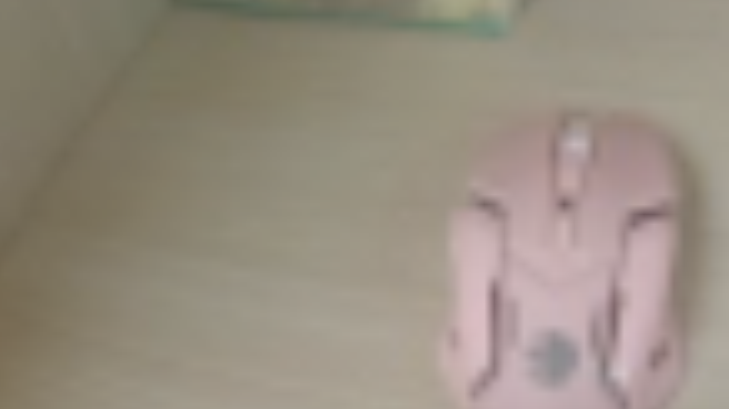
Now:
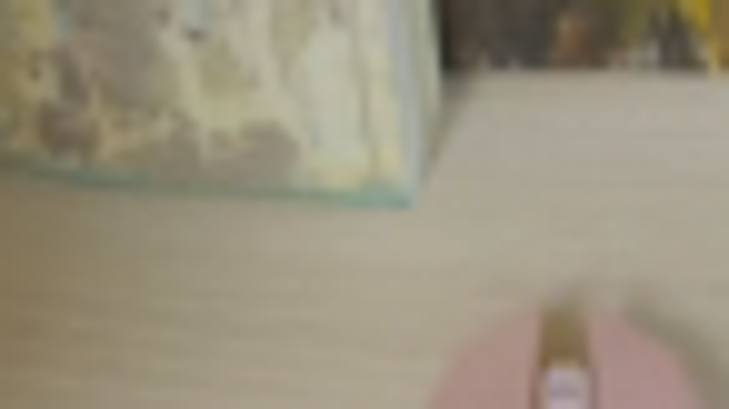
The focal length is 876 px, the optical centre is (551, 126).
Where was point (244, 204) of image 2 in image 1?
[376, 30]
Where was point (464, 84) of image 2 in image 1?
out of view
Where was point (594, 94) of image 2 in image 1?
out of view
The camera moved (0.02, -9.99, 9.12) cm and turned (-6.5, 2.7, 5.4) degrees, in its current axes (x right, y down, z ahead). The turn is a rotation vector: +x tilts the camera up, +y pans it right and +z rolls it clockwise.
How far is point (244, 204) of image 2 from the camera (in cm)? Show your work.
Same point in image 1: (376, 30)
Lens distortion: too large to triangulate
Depth ≈ 26.8 cm
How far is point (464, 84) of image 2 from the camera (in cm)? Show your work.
Same point in image 1: out of view, so can't triangulate
Depth ≈ 29.5 cm
